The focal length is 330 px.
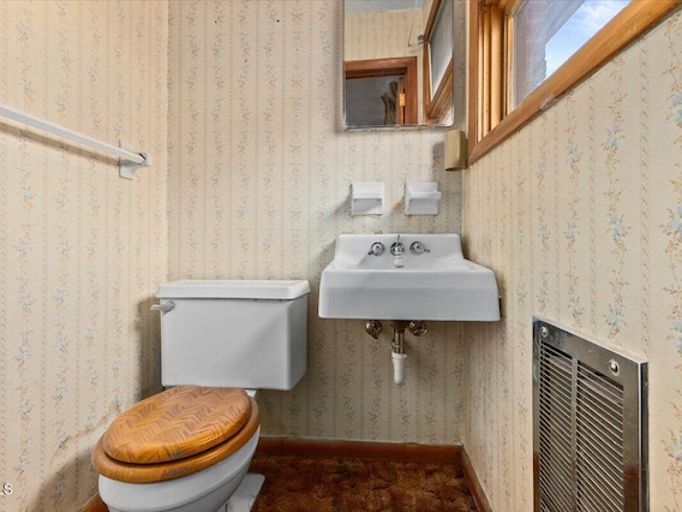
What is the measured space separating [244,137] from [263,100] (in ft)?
0.54

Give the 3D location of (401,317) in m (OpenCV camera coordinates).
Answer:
(0.16, 0.16, 0.86)

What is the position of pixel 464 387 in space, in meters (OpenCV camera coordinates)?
(0.46, 0.50, 1.26)

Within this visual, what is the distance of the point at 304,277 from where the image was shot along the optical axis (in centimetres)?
128

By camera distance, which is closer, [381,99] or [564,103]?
[564,103]

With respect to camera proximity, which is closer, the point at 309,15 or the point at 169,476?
the point at 169,476

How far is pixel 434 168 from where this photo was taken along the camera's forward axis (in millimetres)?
1266

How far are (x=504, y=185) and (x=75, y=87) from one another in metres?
1.21

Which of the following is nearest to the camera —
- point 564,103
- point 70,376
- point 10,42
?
point 564,103

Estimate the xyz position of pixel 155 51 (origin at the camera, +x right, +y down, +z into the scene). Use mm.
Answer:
(-708, -780, 1237)

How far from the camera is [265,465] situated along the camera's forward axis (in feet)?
4.06

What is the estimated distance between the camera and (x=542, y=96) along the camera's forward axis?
66 cm

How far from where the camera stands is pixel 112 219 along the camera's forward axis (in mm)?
1034

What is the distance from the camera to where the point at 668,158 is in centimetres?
41

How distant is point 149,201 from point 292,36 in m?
0.84

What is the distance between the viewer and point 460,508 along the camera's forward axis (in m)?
1.04

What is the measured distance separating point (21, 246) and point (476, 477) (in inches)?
56.5

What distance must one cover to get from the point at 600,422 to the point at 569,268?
25 centimetres

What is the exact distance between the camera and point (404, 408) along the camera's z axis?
1.28 m

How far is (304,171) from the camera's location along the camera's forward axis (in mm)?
1277

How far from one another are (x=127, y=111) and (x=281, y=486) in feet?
4.53

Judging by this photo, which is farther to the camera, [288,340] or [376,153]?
[376,153]

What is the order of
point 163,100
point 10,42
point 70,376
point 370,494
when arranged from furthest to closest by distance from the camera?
1. point 163,100
2. point 370,494
3. point 70,376
4. point 10,42
